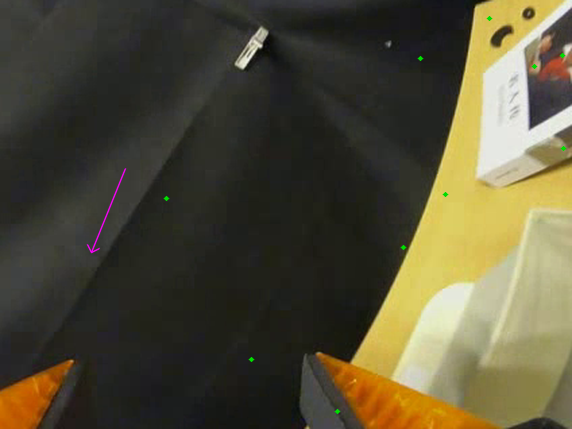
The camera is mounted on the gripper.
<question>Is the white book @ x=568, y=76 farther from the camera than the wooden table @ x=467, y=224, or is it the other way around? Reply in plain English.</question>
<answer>Between the white book @ x=568, y=76 and the wooden table @ x=467, y=224, the object deeper in the scene is the wooden table.</answer>
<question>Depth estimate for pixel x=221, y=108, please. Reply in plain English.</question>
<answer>Pixel x=221, y=108 is at a depth of 90.3 cm.</answer>
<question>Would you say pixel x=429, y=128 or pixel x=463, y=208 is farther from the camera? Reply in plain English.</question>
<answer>Between pixel x=429, y=128 and pixel x=463, y=208, the object deeper in the scene is pixel x=429, y=128.</answer>
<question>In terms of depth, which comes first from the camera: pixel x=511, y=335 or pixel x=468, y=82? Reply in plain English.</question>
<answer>Looking at pixel x=511, y=335 and pixel x=468, y=82, the camera sits closer to pixel x=511, y=335.</answer>
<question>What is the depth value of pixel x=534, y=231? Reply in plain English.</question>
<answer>The distance from the camera to pixel x=534, y=231 is 24.3 cm.</answer>
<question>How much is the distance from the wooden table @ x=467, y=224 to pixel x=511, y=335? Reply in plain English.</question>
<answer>As the crow flies, the wooden table @ x=467, y=224 to pixel x=511, y=335 is 31.0 cm.</answer>
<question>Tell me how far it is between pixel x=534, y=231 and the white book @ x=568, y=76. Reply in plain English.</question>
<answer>Taking depth into account, pixel x=534, y=231 and the white book @ x=568, y=76 are 23.0 cm apart.</answer>
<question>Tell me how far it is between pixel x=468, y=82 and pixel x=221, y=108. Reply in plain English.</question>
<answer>The straight-line distance between pixel x=468, y=82 and pixel x=221, y=108 is 50.9 cm.</answer>
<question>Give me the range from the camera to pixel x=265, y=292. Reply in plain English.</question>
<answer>From the viewpoint of this photo, pixel x=265, y=292 is 94.2 cm away.</answer>
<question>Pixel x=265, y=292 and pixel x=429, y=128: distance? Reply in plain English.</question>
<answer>In the real scene, pixel x=265, y=292 and pixel x=429, y=128 are separated by 57.8 cm, point to point.</answer>
